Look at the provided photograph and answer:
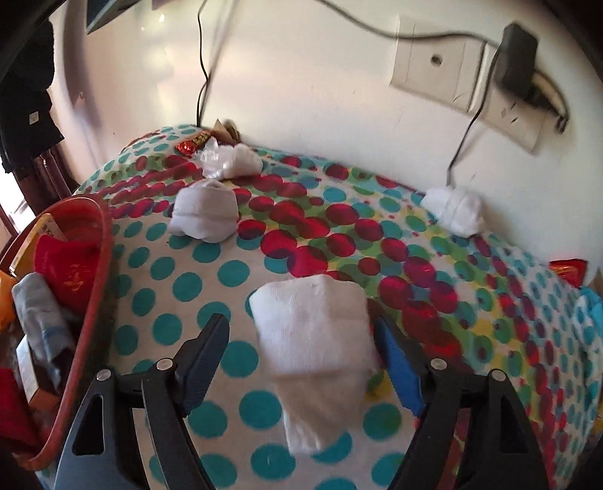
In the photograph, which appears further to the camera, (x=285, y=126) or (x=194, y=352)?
(x=285, y=126)

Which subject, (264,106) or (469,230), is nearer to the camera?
(469,230)

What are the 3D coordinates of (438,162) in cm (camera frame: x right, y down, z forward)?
(15.3, -10.4, 21.0)

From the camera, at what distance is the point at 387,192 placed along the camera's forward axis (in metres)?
0.242

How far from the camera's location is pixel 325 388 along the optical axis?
0.281ft

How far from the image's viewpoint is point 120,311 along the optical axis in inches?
5.54

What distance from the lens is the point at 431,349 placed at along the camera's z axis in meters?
0.134

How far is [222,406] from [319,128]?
0.953 ft

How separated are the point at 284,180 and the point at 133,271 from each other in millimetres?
182

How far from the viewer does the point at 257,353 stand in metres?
0.134

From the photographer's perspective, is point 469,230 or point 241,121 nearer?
point 469,230

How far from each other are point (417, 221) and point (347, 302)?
156 mm

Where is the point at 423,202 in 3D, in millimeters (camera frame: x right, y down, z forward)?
(133, -58, 222)

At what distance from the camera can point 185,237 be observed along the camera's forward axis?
0.629ft

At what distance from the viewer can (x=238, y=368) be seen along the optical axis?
12.7cm

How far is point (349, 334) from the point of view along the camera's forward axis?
0.095m

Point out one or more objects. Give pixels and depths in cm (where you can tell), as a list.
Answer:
- red basin (101, 269): 12.0 cm
- dotted tablecloth (189, 264): 17.4 cm
- folded white sock (313, 339): 9.2 cm
- black adapter (516, 64)

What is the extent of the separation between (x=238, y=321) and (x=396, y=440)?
12.9 centimetres
